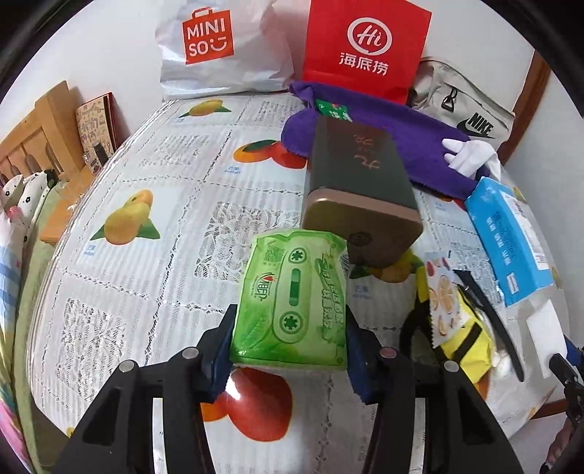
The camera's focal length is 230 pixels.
Of the dark tin box at 358,186 and the green tissue pack at 292,299, the one sitting further away is the dark tin box.
In camera coordinates, the point at 157,129 has a depth of 26 centimetres.
Between the point at 284,337 and the point at 157,84, the one more in the foreground is the point at 284,337.
Weighing the point at 259,441 against the point at 189,91 for camera distance, the nearer is the point at 259,441.
Taking depth into account, the dark tin box at 358,186 and the point at 284,337 are 10 centimetres apart.
The z-distance from the camera to the point at 418,319 is 15 centimetres.
The camera is separated from the point at 358,205 by 12 centimetres.
